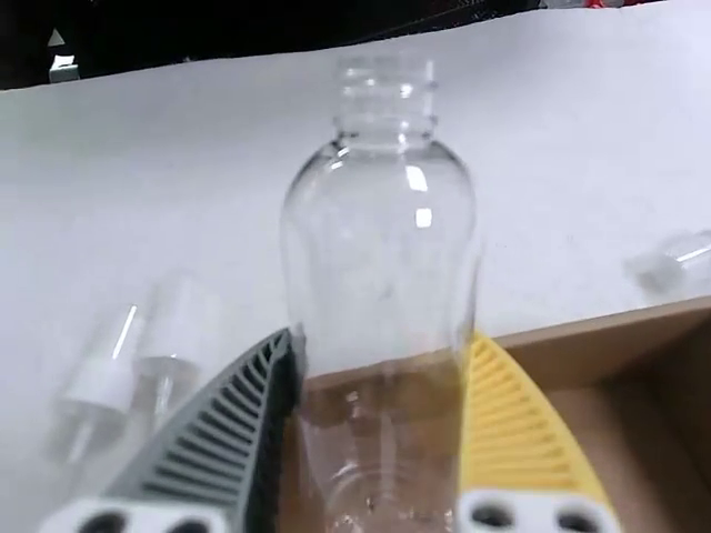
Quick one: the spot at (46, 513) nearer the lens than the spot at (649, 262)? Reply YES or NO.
YES
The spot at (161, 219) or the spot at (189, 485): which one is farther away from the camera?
spot at (161, 219)
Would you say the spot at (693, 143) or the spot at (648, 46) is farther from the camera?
spot at (648, 46)
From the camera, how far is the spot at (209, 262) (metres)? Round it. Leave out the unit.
0.25
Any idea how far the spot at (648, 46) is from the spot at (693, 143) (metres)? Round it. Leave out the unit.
0.12
